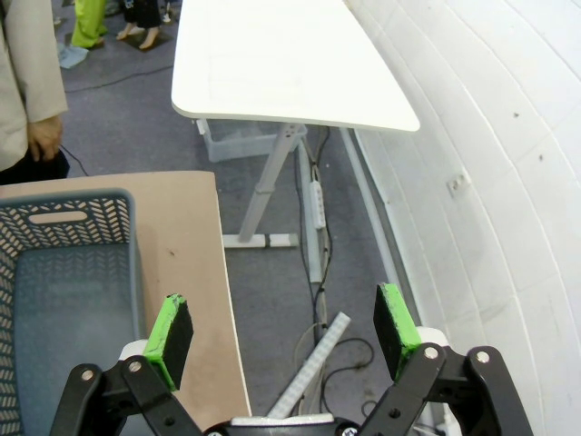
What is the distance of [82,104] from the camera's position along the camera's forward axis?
5.065 ft

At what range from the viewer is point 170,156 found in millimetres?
1566

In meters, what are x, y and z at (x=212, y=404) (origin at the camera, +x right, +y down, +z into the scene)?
(-0.098, 0.223, 0.367)

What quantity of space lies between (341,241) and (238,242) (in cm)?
51.3

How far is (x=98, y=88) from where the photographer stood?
1.627 meters

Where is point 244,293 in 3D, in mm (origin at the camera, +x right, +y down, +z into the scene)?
(-195, 284, 1369)

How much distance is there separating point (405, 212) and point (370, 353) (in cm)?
69.8

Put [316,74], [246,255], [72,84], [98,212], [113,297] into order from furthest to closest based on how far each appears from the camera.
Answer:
[72,84]
[246,255]
[316,74]
[113,297]
[98,212]

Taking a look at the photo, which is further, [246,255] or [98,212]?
[246,255]

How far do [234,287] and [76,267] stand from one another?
100.1 centimetres

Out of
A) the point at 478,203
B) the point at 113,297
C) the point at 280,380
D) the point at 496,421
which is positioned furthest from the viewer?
the point at 280,380

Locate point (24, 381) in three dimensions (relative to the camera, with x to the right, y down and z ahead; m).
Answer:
(-0.350, 0.203, 0.297)

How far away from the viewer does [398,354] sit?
0.327ft

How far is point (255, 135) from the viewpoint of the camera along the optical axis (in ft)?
5.485

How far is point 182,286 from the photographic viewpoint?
0.427 m

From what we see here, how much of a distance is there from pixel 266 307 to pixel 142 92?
1.411 m

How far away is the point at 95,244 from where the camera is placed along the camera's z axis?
41.1 cm

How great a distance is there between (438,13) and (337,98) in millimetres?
986

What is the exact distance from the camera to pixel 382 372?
53.18 inches

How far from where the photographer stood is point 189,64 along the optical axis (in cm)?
64.7

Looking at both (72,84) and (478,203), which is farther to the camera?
(72,84)

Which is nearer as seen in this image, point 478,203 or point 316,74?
point 316,74

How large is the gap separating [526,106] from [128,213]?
1.190 meters
